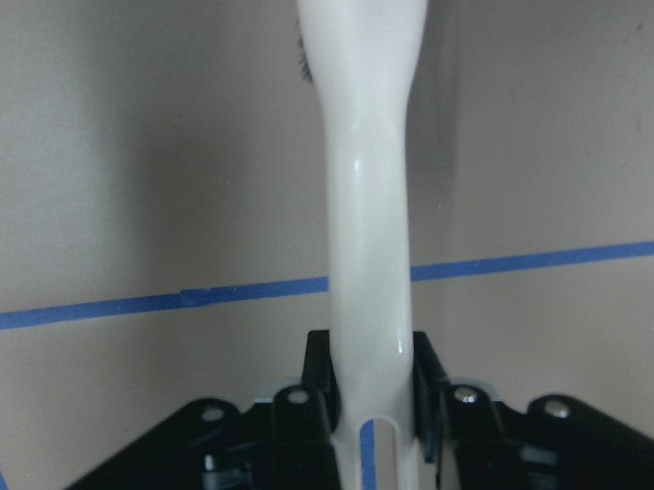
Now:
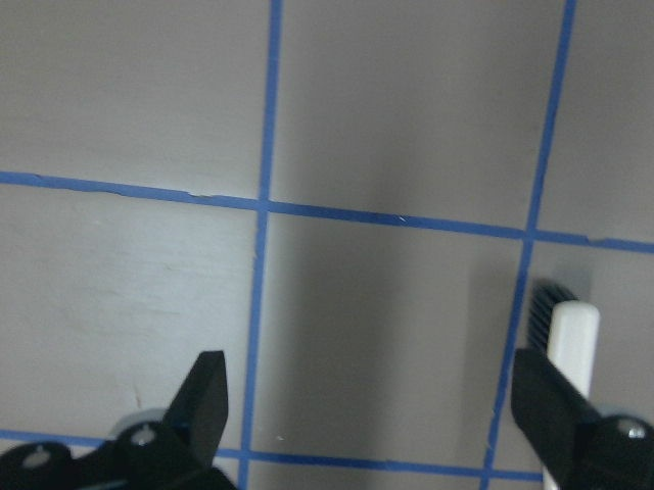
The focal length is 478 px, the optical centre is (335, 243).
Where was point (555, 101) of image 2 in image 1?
out of view
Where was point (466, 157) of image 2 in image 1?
out of view
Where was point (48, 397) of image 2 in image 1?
out of view
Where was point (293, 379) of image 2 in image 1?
out of view
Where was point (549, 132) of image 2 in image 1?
out of view
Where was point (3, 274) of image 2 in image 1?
out of view
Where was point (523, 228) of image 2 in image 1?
out of view
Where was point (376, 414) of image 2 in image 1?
[166, 220]
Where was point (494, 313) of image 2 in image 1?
out of view
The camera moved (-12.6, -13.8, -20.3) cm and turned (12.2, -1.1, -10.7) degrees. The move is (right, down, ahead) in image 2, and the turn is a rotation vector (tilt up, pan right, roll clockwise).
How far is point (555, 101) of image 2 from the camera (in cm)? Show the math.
Match in image 1: out of view, so can't triangulate
Depth ~ 41.4 cm
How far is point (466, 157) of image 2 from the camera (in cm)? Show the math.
Match in image 1: out of view, so can't triangulate
Depth ~ 41.9 cm
